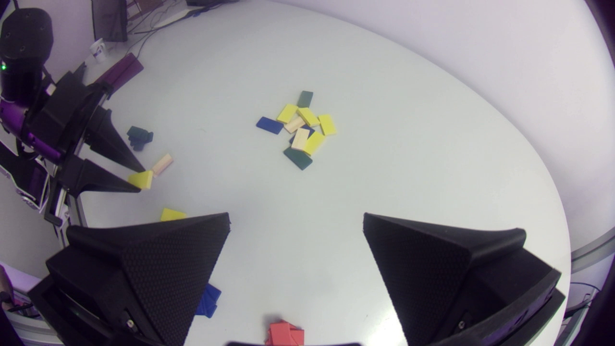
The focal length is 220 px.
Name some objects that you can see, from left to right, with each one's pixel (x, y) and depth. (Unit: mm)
1. beige wooden block: [160, 166]; 316 mm
2. blue block: [275, 127]; 358 mm
3. red block: [280, 332]; 192 mm
4. beige wooden block: [297, 122]; 362 mm
5. dark green block: [299, 158]; 328 mm
6. dark green block: [305, 97]; 392 mm

